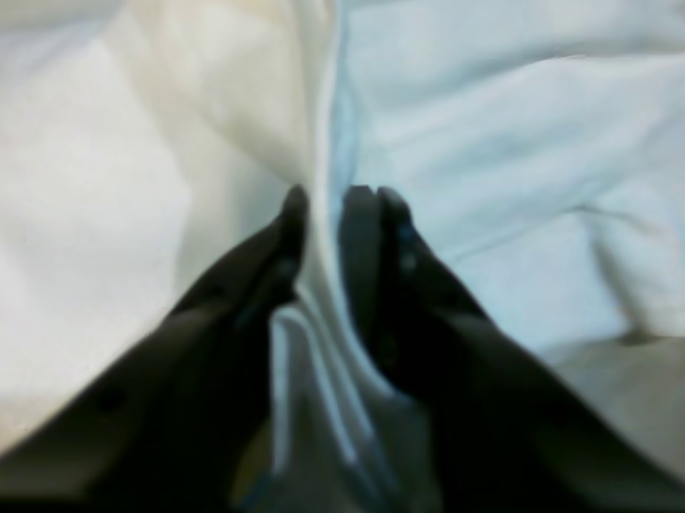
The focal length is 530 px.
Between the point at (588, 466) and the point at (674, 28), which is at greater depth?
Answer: point at (674, 28)
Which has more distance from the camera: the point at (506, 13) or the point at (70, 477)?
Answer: point at (506, 13)
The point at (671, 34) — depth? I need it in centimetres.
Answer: 24.4
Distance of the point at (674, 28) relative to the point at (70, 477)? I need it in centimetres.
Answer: 29.8
